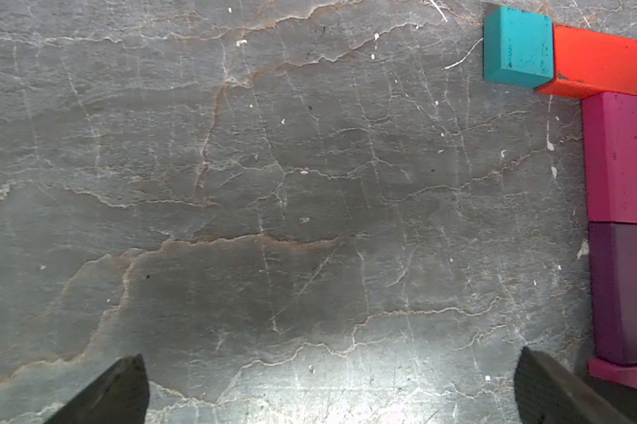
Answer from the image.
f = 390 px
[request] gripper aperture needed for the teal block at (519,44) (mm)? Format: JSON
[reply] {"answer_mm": 33}
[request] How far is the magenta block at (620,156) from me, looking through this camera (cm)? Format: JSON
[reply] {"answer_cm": 18.9}
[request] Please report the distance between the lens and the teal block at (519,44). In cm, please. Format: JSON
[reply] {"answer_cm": 18.4}
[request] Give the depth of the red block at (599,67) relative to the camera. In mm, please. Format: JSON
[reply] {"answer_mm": 193}
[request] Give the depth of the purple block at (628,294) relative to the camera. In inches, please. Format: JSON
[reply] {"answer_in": 7.1}
